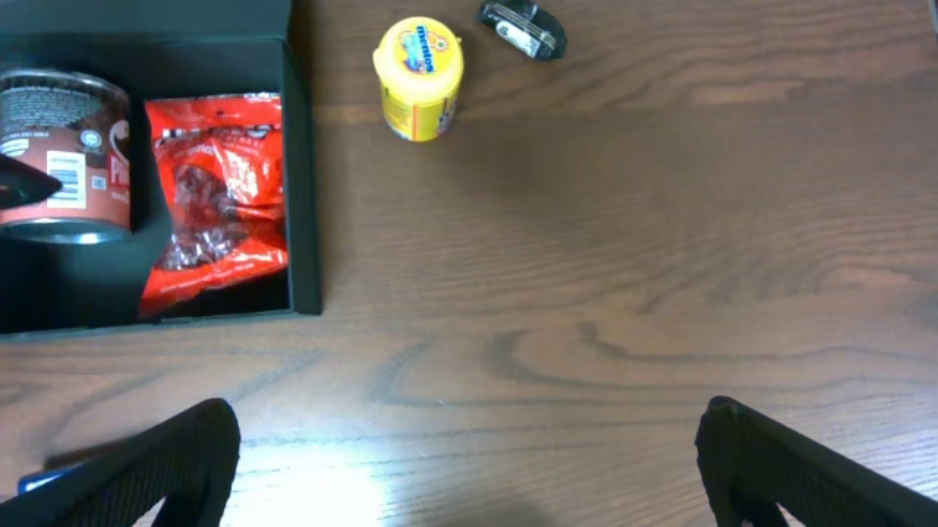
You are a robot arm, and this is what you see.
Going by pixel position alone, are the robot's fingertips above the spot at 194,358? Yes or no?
No.

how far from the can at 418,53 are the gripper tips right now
26.9 cm, roughly.

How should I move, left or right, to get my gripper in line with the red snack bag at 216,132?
The answer is left.

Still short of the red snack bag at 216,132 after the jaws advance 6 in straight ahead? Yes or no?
yes

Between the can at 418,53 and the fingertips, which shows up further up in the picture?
In the picture, the can at 418,53 appears further up.

